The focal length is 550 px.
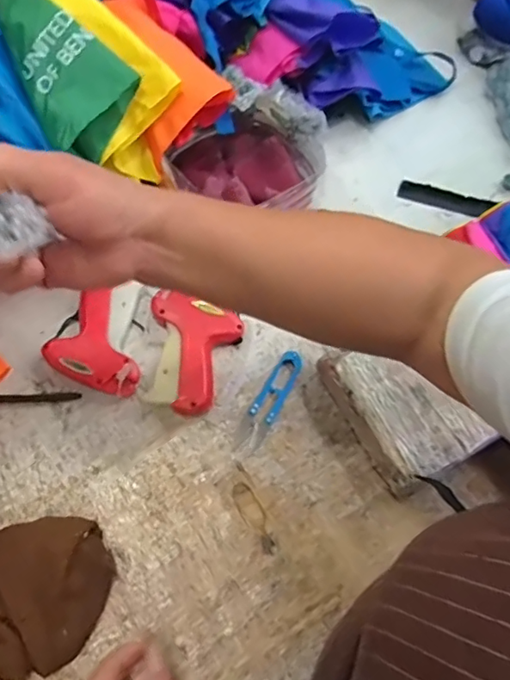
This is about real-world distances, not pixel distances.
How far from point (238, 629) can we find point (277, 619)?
0.03 m

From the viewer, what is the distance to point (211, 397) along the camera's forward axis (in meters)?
0.53

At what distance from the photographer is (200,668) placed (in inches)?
18.26

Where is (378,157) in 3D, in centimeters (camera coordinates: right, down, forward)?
(15.9, -23.6, 70.0)

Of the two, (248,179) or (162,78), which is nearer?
(162,78)

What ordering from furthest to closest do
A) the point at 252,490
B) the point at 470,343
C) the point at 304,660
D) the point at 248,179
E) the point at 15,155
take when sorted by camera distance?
1. the point at 248,179
2. the point at 252,490
3. the point at 304,660
4. the point at 470,343
5. the point at 15,155

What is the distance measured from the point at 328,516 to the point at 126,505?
0.19m

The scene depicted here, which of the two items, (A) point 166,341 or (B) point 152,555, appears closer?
(B) point 152,555

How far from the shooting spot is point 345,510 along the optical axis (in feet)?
1.73

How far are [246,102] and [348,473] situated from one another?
15.77 inches

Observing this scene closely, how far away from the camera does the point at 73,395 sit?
1.771ft

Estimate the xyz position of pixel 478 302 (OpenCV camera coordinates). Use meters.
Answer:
(0.120, -0.021, 0.304)

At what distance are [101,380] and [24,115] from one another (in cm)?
26.6

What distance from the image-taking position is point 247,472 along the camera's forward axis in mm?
531

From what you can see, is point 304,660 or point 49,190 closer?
point 49,190

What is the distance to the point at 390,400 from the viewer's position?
0.53 m

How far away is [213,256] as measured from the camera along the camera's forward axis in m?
0.32

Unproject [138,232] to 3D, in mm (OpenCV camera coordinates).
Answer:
(-66, -60, 298)

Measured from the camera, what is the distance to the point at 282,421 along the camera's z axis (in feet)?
1.81

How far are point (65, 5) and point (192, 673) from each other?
0.61 metres

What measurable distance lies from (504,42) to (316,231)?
0.65 m

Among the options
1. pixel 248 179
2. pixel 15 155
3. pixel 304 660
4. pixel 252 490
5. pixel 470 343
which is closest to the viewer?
pixel 15 155

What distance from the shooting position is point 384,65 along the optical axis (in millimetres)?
750
